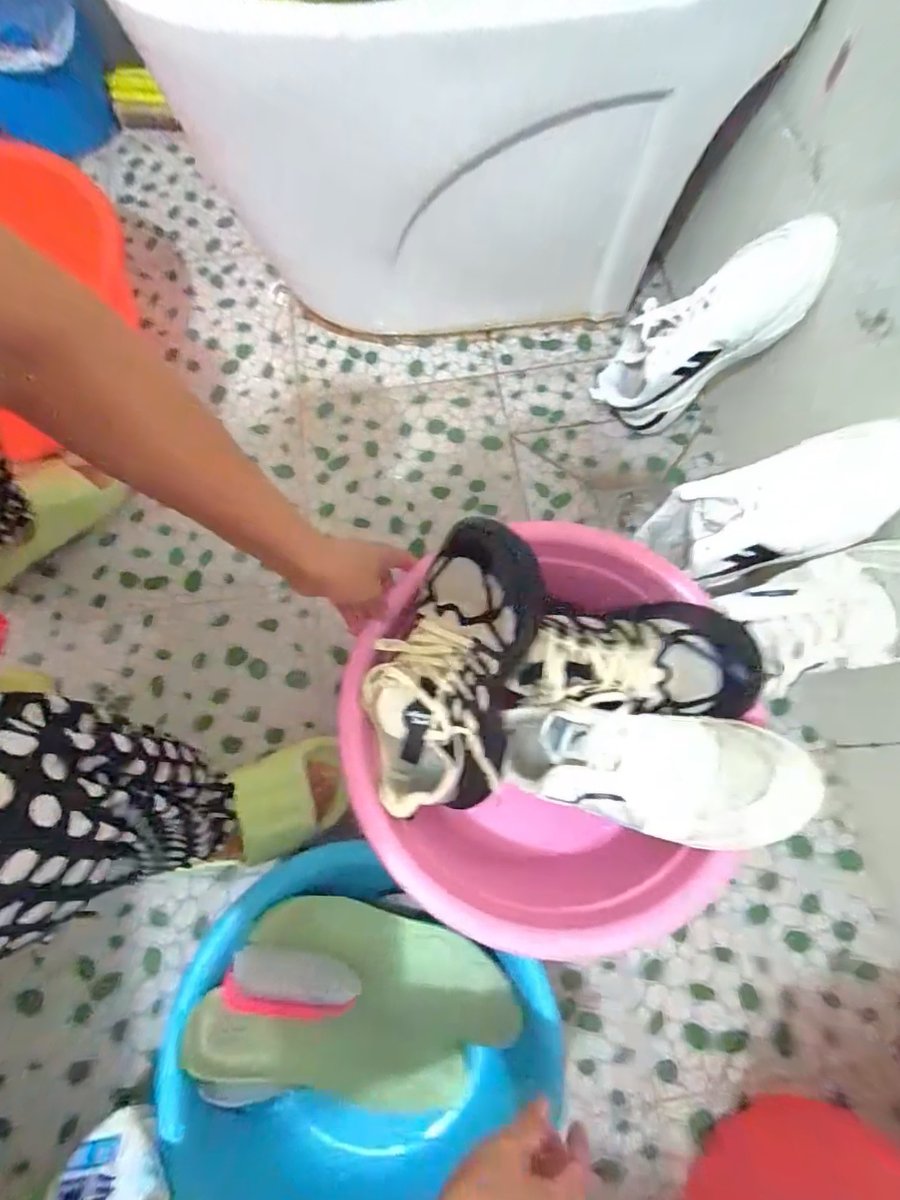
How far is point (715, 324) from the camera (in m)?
0.592
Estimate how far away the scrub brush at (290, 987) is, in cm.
50.7
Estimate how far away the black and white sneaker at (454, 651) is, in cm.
47.8
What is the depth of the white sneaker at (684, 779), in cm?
49.6
